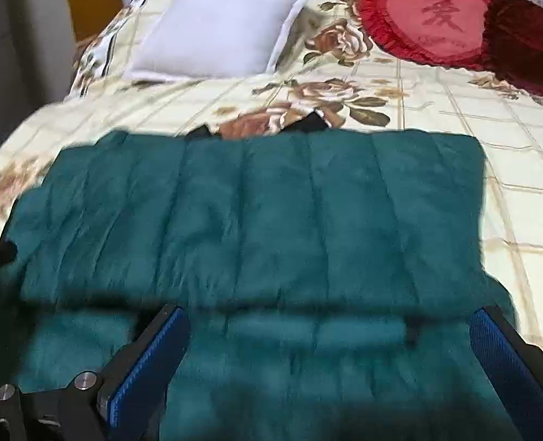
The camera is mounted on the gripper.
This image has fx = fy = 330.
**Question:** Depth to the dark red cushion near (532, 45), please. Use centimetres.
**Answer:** 66.3

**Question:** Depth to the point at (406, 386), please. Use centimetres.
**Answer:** 15.2

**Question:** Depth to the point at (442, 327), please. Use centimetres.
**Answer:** 17.5

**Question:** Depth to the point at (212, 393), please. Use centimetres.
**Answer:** 16.3

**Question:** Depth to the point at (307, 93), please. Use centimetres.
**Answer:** 55.1

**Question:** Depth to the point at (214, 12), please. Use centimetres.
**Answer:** 70.1

